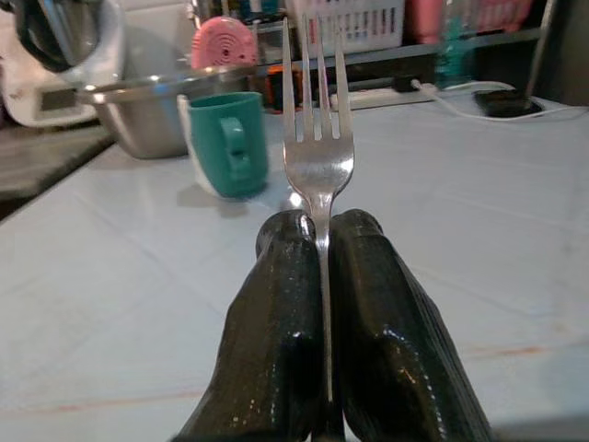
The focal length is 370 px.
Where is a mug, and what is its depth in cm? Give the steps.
Pixel: (222, 124)
Edge pixels: (188, 148), (265, 141)
Span in pixels = √((265 − 188)² + (148 − 141)²) = 77 px
True span ≈ 7.4 cm
Distance from the camera = focal length × true span / span in pixels = 370 × 7.4 / 77 = 35.6 cm
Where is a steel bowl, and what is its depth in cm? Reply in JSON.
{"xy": [138, 131], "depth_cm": 53.8}
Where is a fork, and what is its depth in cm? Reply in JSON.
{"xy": [317, 165], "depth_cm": 11.9}
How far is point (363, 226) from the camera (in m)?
0.09
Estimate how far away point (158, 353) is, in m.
0.21
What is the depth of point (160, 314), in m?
0.24
